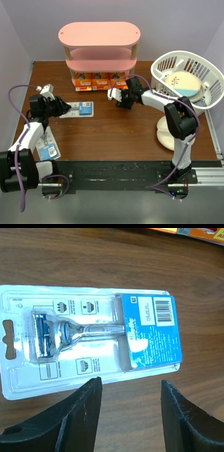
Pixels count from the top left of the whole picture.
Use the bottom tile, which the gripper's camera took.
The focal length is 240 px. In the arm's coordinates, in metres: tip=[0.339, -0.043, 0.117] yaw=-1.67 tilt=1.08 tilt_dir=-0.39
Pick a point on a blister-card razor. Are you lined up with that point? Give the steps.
Blister-card razor: pixel (88, 341)
Going straight down, the gripper lands at: (85, 384)
Error right in the image ≈ 0.002 m
Error up in the image ≈ 0.044 m
Image right, in the arm's axes = (cos(yaw), sin(yaw)) = (cos(-1.67), sin(-1.67)) = (-0.099, -0.995)
Image up, in the arm's axes = (-sin(yaw), cos(yaw)) = (0.995, -0.099)
Move = error right × image right + error up × image up = 0.002 × (-0.099, -0.995) + 0.044 × (0.995, -0.099) = (0.044, -0.006) m
New position = tip + move = (0.339, -0.043) + (0.044, -0.006) = (0.383, -0.049) m
Length of the move = √(0.044² + (-0.006)²) = 0.044 m
Lined up (within 0.02 m)? 0.044 ≥ 0.02, so no
